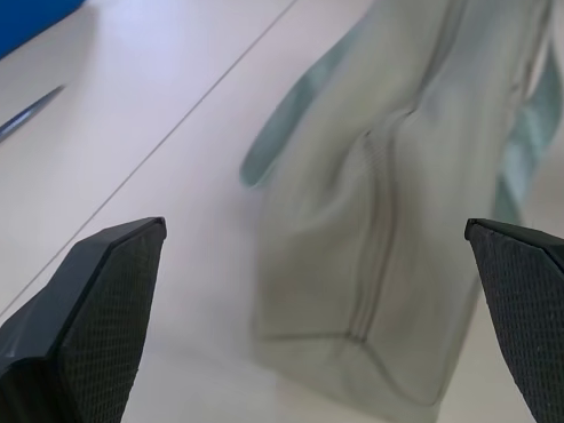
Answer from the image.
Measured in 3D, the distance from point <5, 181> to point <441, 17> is 339 mm.
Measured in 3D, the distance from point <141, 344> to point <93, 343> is 19 mm.
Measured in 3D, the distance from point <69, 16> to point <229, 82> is 251 mm.
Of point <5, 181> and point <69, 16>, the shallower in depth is point <5, 181>.
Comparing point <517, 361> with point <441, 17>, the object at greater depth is point <441, 17>.
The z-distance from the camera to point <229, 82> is 404 mm.
